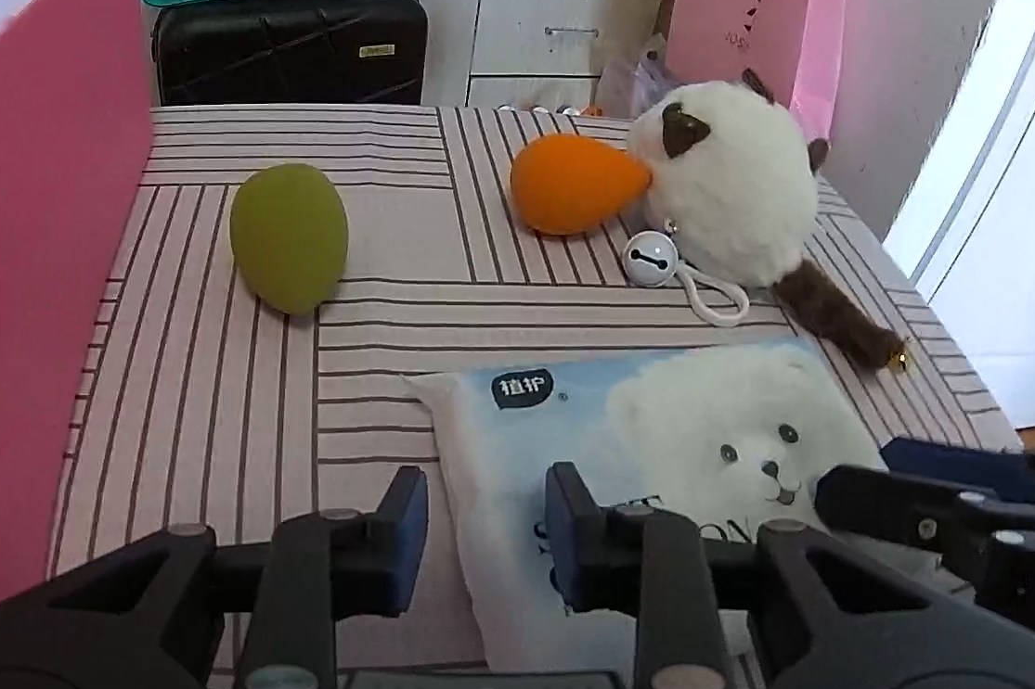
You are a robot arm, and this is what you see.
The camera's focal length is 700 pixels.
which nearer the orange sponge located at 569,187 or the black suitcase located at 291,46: The orange sponge.
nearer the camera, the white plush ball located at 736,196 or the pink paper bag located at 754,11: The white plush ball.
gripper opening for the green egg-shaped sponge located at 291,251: 3.7 centimetres.
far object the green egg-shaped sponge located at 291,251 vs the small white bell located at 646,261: The small white bell.
